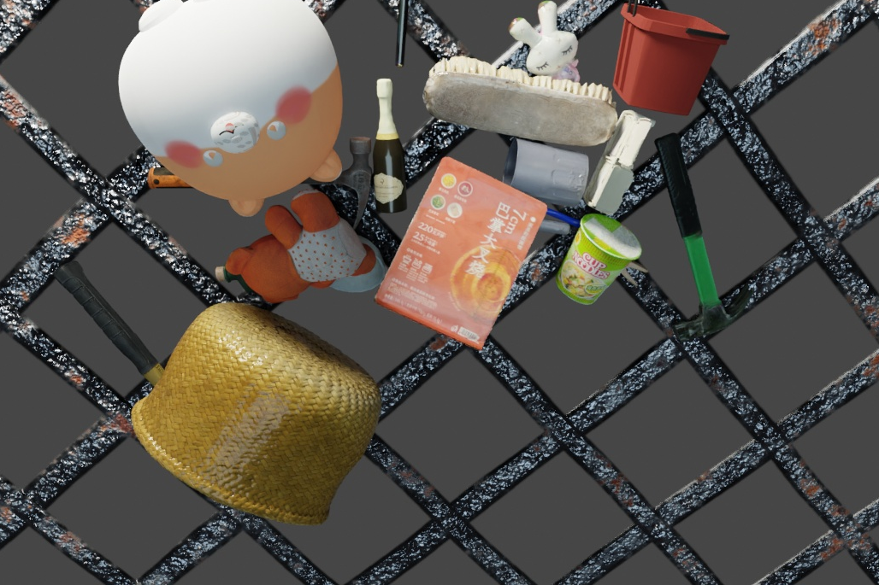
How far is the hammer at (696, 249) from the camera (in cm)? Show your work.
Edge pixels: (675, 133), (696, 338)
True span across the line of sight: about 31.0 cm
Span in pixels = sqrt((696 - 675)^2 + (338 - 133)^2) = 206 px
Focal length: about 780 px
Distance = focal length * true span / span in pixels = 780 * 31.0 / 206 = 117.4 cm
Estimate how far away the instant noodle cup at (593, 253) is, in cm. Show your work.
Edge pixels: (623, 225), (559, 289)
True span across the line of sight: about 13.2 cm
Span in pixels = sqrt((623 - 559)^2 + (289 - 225)^2) = 91 px
Distance = focal length * true span / span in pixels = 780 * 13.2 / 91 = 113.1 cm
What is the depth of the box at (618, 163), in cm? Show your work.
Edge pixels: (641, 115), (596, 210)
True span across the line of sight: about 14.3 cm
Span in pixels = sqrt((641 - 596)^2 + (210 - 115)^2) = 105 px
Distance = focal length * true span / span in pixels = 780 * 14.3 / 105 = 106.2 cm
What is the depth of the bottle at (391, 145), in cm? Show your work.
Edge pixels: (385, 78), (390, 213)
True span across the line of sight: about 19.0 cm
Span in pixels = sqrt((390 - 385)^2 + (213 - 78)^2) = 135 px
Distance = focal length * true span / span in pixels = 780 * 19.0 / 135 = 109.8 cm
